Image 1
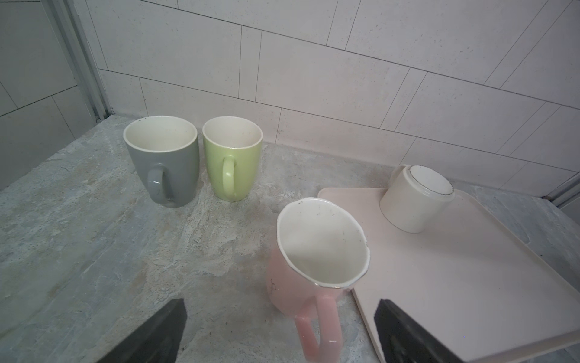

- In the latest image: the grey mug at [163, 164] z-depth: 23 cm
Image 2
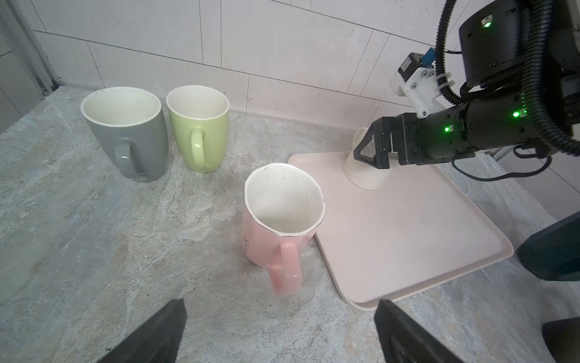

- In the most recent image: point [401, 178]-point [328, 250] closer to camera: point [328, 250]
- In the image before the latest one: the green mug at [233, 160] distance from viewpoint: 25 cm
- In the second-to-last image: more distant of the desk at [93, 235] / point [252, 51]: point [252, 51]
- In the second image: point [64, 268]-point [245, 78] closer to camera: point [64, 268]
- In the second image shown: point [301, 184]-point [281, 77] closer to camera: point [301, 184]
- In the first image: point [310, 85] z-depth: 43 cm
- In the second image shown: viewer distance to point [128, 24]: 37 cm
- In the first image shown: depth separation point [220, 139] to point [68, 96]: 7 cm
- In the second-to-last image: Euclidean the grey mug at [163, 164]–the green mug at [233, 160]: 8 cm
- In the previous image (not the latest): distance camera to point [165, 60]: 41 cm
